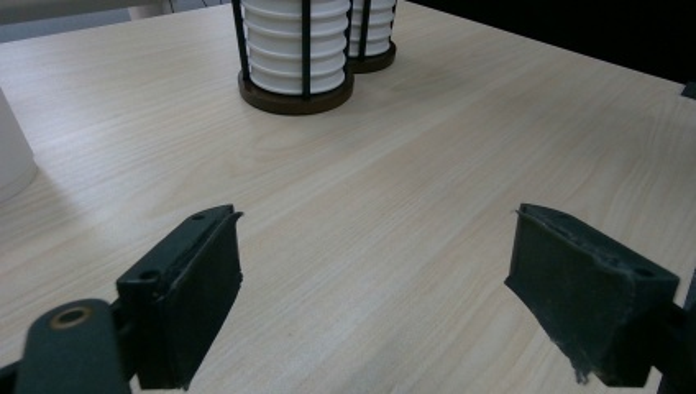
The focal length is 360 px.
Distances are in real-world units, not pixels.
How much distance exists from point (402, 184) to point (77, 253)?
0.632 feet

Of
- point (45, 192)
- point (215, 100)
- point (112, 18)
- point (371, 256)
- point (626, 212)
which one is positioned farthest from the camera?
point (112, 18)

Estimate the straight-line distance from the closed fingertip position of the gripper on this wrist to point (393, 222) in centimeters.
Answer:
10.6

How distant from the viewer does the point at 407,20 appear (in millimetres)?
517

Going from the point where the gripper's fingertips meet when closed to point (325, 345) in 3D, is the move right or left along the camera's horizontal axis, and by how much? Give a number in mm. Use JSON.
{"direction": "left", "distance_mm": 19}

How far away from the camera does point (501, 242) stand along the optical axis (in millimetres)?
211

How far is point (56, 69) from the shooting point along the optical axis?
341 mm

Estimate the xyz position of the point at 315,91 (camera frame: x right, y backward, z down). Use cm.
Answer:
(-2.7, -29.9, -8.9)

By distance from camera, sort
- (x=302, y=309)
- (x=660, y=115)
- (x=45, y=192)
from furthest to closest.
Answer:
1. (x=660, y=115)
2. (x=45, y=192)
3. (x=302, y=309)

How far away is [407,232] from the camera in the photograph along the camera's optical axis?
0.212 metres

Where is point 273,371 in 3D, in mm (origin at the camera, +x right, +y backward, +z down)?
(-31, -148, 73)

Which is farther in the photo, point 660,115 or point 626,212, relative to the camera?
point 660,115

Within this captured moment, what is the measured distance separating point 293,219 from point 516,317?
13.1 cm

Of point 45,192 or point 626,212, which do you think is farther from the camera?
point 626,212

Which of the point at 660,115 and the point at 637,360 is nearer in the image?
the point at 637,360

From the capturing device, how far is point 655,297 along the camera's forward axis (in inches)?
2.47

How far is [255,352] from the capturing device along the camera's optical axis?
0.154 metres

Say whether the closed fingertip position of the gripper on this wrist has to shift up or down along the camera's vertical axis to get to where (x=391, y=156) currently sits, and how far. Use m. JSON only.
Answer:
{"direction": "up", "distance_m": 0.038}

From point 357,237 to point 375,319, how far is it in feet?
0.170

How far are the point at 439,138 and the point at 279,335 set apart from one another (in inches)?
7.86

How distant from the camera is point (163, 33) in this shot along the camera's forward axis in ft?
1.401

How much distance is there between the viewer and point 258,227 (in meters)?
0.208

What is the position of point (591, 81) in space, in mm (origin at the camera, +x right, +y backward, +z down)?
(275, -398, -131)

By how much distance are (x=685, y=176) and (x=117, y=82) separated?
19.11 inches

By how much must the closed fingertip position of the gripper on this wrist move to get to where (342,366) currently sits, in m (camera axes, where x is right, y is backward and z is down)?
(-0.012, -0.038, 0.065)

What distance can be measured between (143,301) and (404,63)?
0.389 metres

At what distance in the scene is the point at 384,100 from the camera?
1.086 ft
